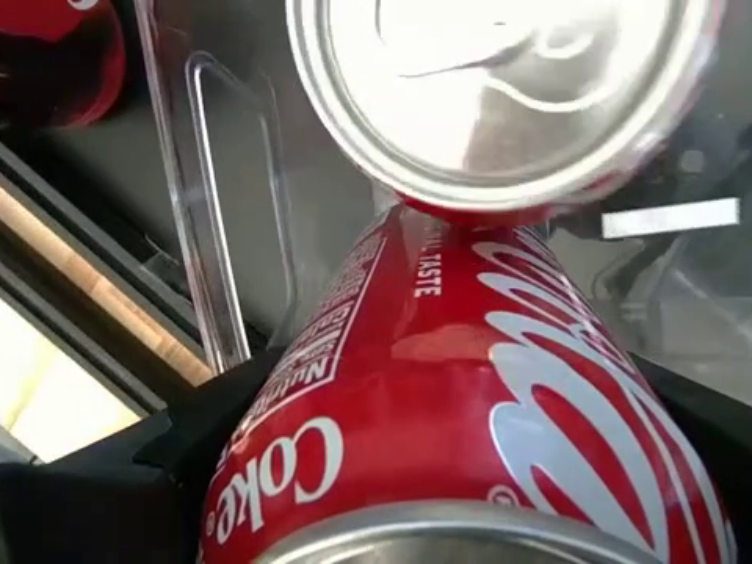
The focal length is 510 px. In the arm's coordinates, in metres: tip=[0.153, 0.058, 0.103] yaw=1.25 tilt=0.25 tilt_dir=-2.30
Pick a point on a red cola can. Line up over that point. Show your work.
Red cola can: at (439, 423)
Where the gripper would land: (480, 273)
Gap right in the picture ~ 0.008 m (as if seen from straight overhead; perspective puts the point's pixel left of the landing spot)
Gap up in the picture ~ 0.018 m (as if seen from straight overhead; perspective puts the point's pixel below the landing spot)
Picture right, in the arm's axes = (cos(yaw), sin(yaw)) = (cos(1.25), sin(1.25)) = (0.315, 0.949)
Picture up, in the arm's axes = (-sin(yaw), cos(yaw)) = (-0.949, 0.315)
Move = gap right * picture right + gap up * picture up = 0.008 * (0.315, 0.949) + 0.018 * (-0.949, 0.315) = (-0.015, 0.013) m
Goal = tip + move = (0.153, 0.058) + (-0.015, 0.013) = (0.138, 0.071) m
Distance to move = sqrt((-0.015)**2 + 0.013**2) = 0.01985 m
Lined up to begin with (within 0.02 m)? 0.01985 < 0.02, so yes
